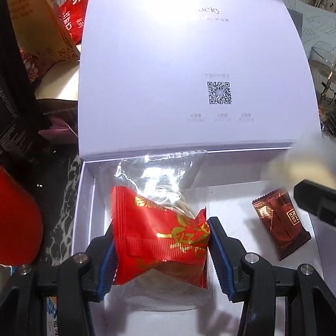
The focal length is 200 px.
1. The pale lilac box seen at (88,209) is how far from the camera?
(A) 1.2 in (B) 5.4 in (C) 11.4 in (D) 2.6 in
(B)
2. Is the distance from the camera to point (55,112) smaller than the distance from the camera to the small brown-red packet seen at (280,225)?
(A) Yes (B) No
(B)
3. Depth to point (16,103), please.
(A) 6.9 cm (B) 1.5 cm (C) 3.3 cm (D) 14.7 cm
(D)
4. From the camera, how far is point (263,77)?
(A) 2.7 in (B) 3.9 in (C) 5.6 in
(C)
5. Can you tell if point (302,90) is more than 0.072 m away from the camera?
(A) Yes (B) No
(A)
